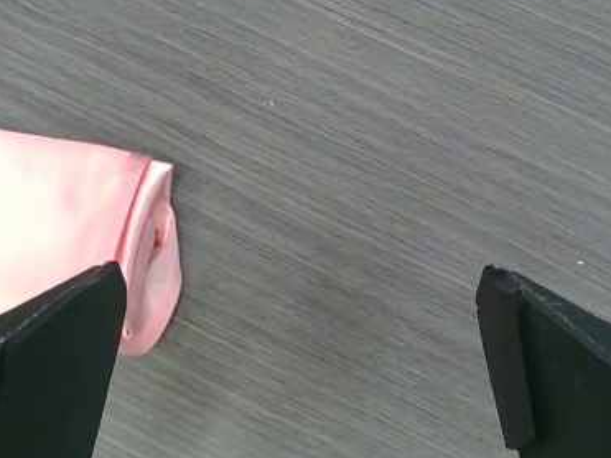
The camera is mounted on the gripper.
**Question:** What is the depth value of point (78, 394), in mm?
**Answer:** The distance from the camera to point (78, 394) is 125 mm.

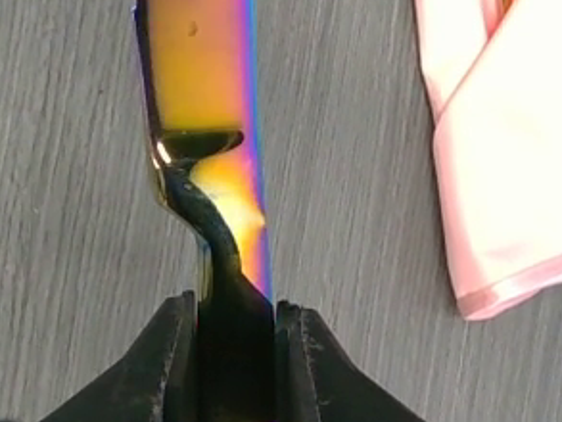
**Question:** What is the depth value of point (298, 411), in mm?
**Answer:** The distance from the camera to point (298, 411) is 94 mm.

